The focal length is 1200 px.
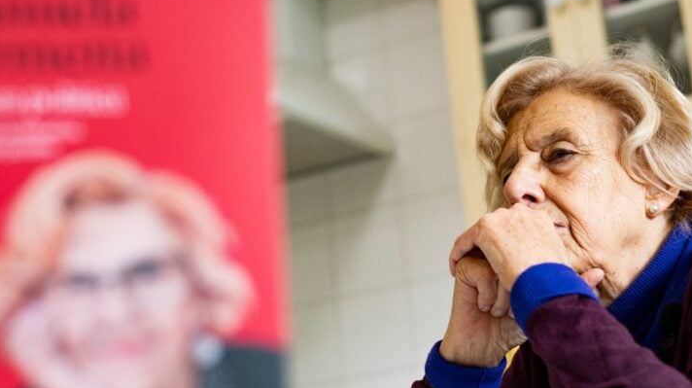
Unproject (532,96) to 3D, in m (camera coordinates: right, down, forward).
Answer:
(0.23, -0.12, 1.45)

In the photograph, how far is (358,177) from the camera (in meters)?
3.21

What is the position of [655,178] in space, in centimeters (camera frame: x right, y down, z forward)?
(35, -2, 134)

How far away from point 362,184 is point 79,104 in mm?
2667

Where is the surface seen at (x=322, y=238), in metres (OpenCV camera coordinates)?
(-0.06, 0.12, 3.24)

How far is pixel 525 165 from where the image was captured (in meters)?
1.36

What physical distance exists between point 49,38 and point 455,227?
251 cm

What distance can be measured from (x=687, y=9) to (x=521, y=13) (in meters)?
0.38

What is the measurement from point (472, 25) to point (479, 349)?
1.54m

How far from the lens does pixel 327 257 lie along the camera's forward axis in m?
3.22

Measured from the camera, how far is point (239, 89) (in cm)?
55

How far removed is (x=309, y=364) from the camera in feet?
10.5

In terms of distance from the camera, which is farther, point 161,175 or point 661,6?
point 661,6

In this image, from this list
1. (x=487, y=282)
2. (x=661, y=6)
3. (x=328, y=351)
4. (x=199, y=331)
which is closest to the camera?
(x=199, y=331)

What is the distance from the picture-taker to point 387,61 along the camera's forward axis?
3254mm

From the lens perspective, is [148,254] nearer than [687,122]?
Yes

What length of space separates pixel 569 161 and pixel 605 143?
0.05m

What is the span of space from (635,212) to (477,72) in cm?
137

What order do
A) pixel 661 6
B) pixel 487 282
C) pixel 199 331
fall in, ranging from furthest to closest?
pixel 661 6
pixel 487 282
pixel 199 331

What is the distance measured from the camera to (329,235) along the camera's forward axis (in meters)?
3.23

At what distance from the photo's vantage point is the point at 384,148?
3128 millimetres

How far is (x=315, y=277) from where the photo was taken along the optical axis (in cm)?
324

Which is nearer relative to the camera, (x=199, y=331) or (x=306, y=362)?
(x=199, y=331)
